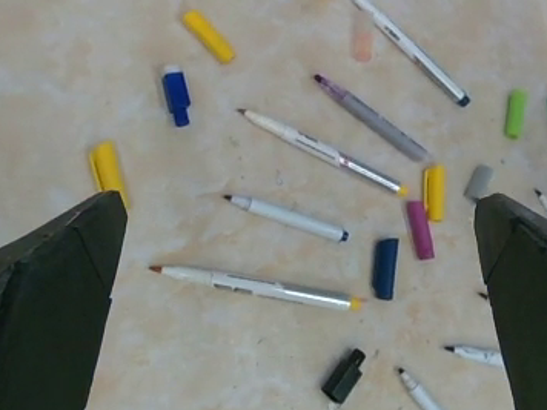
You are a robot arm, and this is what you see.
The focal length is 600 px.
Query: I need the approach-axis distance from the fingertips to the white pen @ (380, 20). In cm, please. No need to be exact.
Result: 29 centimeters
Query: Would moving the gripper 40 centimeters in its pointing direction leave it still before the yellow cap @ (195, 23)?
Result: no
Query: is the yellow cap @ (195, 23) on the gripper's right side
Result: no
Query: Tell me if the white pen @ (380, 20) is further right than the fingers.
Result: yes
